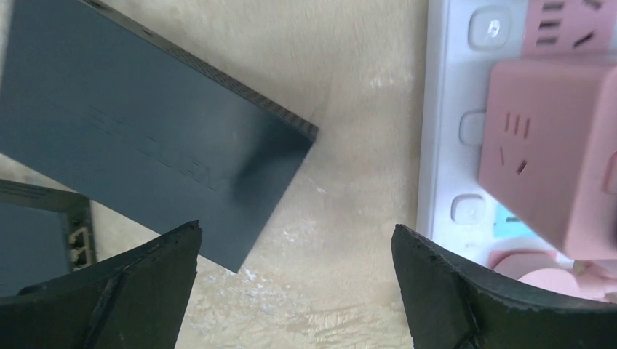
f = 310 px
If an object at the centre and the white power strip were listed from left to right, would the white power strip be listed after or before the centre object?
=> after
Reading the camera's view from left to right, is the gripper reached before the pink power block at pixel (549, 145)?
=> yes
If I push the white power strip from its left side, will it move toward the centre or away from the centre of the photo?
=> away from the centre
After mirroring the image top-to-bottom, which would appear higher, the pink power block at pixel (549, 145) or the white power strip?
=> the pink power block
